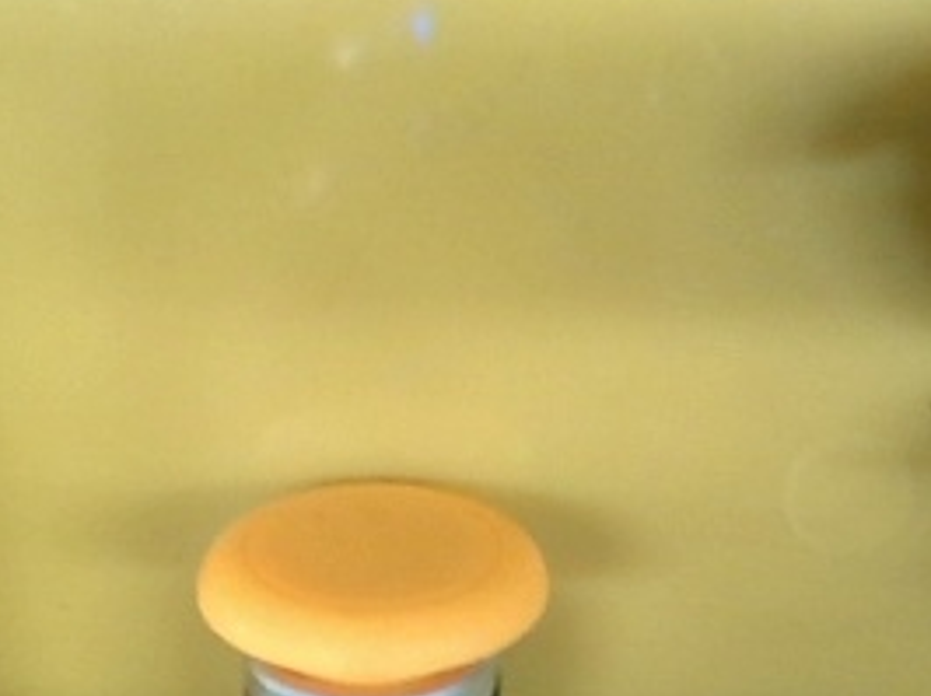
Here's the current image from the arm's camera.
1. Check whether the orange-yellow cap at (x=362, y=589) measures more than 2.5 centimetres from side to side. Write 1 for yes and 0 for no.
1
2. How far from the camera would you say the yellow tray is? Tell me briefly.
The camera is separated from the yellow tray by 16 centimetres.
